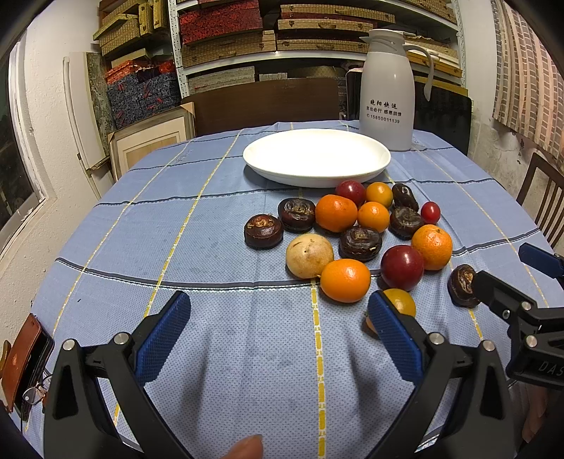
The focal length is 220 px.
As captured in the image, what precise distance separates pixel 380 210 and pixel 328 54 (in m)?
1.198

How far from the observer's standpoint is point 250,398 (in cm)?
11.5

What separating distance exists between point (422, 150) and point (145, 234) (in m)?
0.613

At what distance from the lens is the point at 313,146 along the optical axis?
0.433 meters

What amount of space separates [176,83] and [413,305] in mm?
1490

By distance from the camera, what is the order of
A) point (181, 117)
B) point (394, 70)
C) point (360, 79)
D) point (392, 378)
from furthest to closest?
point (181, 117)
point (360, 79)
point (394, 70)
point (392, 378)

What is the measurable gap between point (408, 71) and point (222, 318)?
0.562 meters

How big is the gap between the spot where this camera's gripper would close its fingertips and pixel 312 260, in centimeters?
5.4

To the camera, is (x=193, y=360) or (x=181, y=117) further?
(x=181, y=117)

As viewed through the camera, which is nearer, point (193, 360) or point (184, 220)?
point (193, 360)

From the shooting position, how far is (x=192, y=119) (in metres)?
1.032

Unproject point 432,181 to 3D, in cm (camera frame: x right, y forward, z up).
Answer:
(27.9, 31.4, 9.2)

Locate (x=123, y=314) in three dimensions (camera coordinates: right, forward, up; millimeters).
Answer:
(-160, 169, -84)

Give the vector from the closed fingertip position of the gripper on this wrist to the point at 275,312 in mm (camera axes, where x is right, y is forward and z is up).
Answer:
(-3, 40, -31)

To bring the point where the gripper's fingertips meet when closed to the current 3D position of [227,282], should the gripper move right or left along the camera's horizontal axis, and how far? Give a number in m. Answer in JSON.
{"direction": "left", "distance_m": 0.048}

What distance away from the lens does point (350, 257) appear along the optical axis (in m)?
0.198

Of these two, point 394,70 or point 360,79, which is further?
point 360,79

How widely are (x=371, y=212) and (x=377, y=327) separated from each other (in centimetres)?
14.4

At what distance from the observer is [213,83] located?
1.005 m

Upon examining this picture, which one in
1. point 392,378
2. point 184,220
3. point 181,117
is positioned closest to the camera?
point 392,378

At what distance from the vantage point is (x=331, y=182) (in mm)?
268

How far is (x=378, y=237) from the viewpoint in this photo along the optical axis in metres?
0.194

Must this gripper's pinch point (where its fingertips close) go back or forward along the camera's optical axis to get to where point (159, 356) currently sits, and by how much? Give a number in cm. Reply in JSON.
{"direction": "back", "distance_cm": 6.0}

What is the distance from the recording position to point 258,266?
0.689ft

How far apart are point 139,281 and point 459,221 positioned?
1.368 ft

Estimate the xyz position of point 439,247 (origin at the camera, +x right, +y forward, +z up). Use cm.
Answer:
(14.8, 16.0, -1.4)

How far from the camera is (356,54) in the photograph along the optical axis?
879 mm
